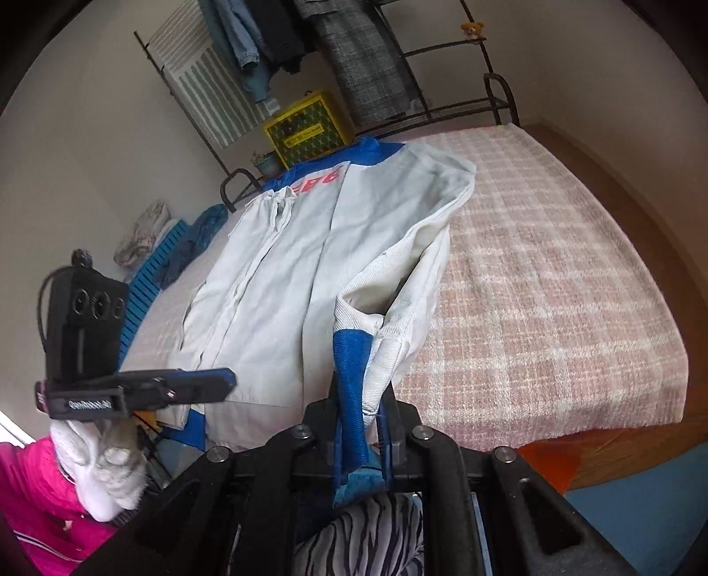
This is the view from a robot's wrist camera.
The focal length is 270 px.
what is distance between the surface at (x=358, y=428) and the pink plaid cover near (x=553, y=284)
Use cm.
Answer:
Approximately 21.6 cm.
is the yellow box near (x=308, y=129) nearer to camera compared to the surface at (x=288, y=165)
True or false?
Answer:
true
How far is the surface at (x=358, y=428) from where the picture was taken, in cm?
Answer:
I'd say 8.7 cm.
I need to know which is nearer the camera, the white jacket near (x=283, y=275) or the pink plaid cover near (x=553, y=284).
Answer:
The pink plaid cover, it seems.
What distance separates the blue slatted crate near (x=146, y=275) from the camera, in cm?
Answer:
Its depth is about 168.0 cm.
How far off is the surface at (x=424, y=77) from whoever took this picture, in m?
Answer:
I'd estimate 1.042 m.
